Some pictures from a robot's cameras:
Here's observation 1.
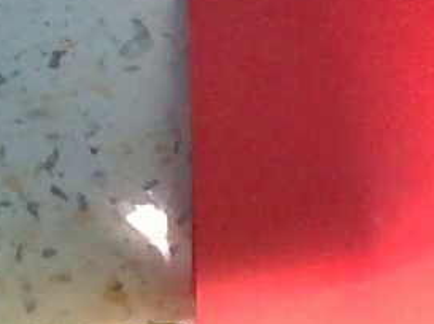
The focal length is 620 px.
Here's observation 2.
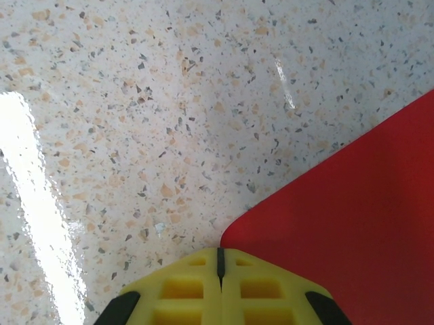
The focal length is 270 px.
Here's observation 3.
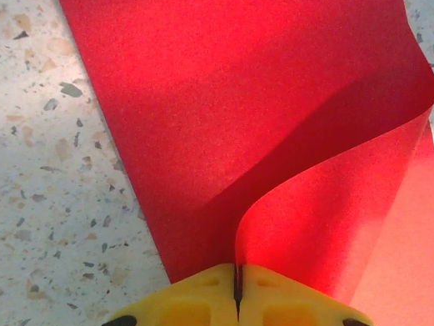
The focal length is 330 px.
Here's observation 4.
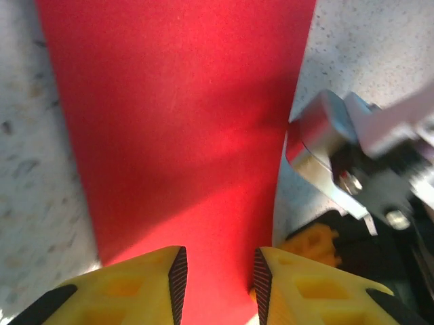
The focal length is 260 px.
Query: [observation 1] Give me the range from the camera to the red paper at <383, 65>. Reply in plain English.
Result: It's 9.4 cm away.
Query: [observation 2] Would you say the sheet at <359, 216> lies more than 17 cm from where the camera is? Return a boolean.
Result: false
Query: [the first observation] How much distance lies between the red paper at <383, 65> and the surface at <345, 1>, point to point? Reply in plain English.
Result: Approximately 1.3 cm.
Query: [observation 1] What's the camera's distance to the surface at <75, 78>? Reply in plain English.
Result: The surface at <75, 78> sits about 8.3 cm away.
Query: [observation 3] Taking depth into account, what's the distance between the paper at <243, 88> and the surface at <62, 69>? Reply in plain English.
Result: Looks like 4.6 cm.
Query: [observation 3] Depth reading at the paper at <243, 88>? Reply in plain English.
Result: That's 9.0 cm.
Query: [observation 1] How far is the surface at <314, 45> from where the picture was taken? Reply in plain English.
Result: Around 8.9 cm.
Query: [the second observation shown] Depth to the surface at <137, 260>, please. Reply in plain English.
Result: It's 9.5 cm away.
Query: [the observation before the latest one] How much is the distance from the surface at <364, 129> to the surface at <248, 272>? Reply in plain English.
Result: I get 5.6 cm.
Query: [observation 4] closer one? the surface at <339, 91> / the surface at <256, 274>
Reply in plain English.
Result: I'd say the surface at <256, 274>.
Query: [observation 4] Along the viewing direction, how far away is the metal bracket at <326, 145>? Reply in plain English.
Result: The metal bracket at <326, 145> sits about 8.8 cm away.
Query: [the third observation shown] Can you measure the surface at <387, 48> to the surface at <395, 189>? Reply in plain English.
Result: ~4.5 cm
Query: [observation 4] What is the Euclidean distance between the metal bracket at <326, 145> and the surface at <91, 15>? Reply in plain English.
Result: approx 8.7 cm
